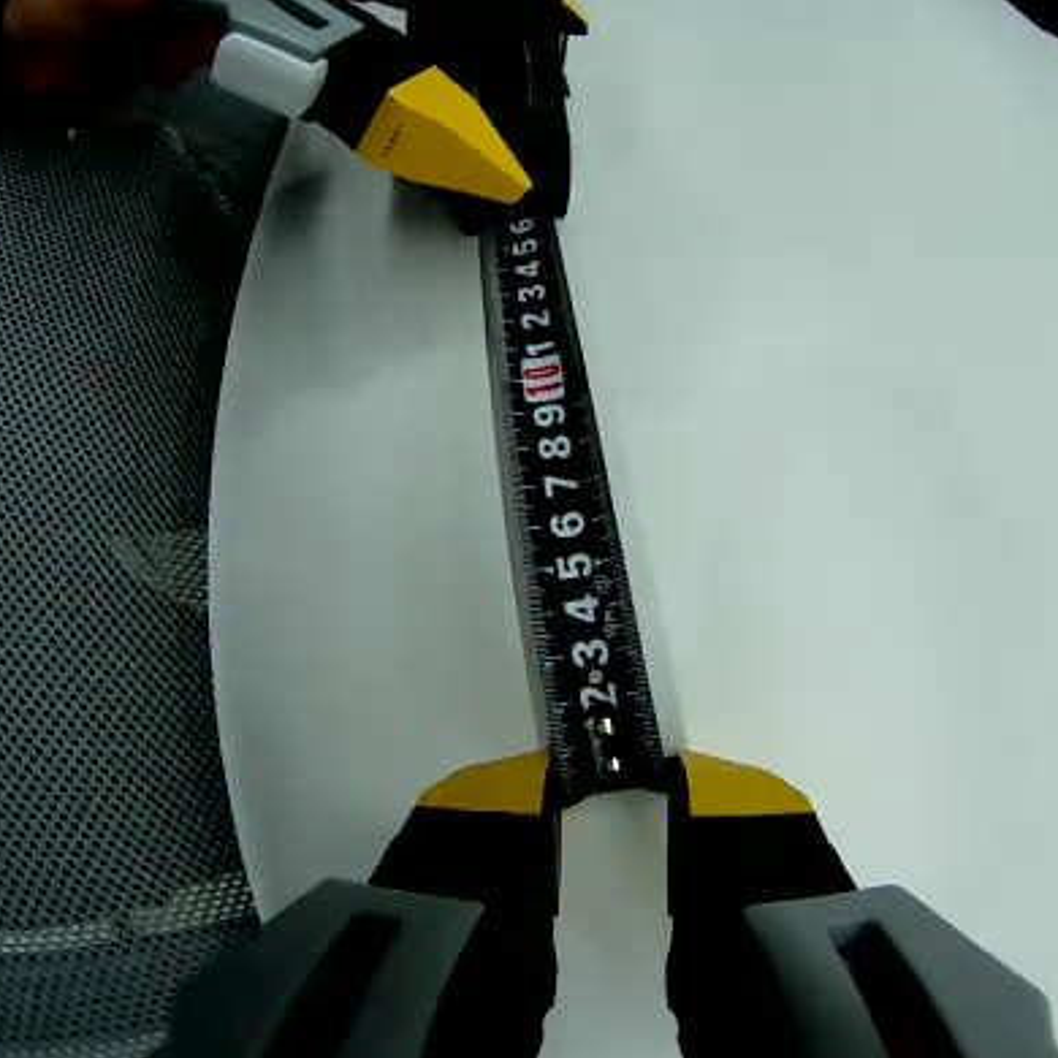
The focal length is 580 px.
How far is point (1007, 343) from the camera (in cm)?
15.1
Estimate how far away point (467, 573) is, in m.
0.139
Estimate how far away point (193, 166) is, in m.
0.192
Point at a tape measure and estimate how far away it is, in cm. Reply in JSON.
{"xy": [571, 573], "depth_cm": 12.2}
